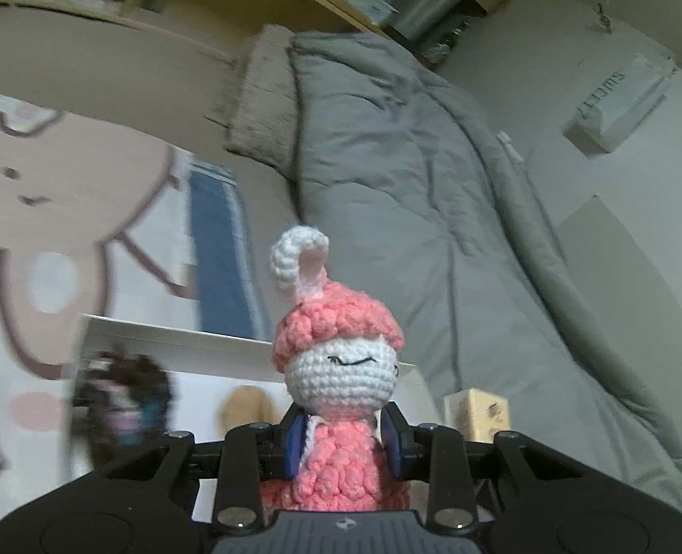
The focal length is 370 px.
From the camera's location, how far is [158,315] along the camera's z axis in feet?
0.901

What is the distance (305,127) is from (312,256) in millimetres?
515

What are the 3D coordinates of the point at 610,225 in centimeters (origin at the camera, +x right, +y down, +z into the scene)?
(63.7, -14.7, 69.8)

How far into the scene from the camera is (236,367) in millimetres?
278

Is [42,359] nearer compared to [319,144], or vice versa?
[42,359]

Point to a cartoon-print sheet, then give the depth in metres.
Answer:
(51, 202), 0.269 metres

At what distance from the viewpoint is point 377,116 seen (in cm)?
60.3

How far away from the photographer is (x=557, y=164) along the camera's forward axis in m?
0.840

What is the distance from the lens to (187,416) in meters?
0.237

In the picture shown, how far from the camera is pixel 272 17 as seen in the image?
3.110 ft

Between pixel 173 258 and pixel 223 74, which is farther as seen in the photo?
pixel 223 74

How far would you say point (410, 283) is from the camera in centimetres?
43.1

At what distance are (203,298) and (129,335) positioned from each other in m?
0.107

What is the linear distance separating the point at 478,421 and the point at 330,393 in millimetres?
126

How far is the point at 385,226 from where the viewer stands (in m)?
0.485

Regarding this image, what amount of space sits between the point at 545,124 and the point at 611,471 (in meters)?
0.918

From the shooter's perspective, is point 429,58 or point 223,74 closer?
point 223,74

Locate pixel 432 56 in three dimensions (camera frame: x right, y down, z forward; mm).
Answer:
(318, -802, 1116)
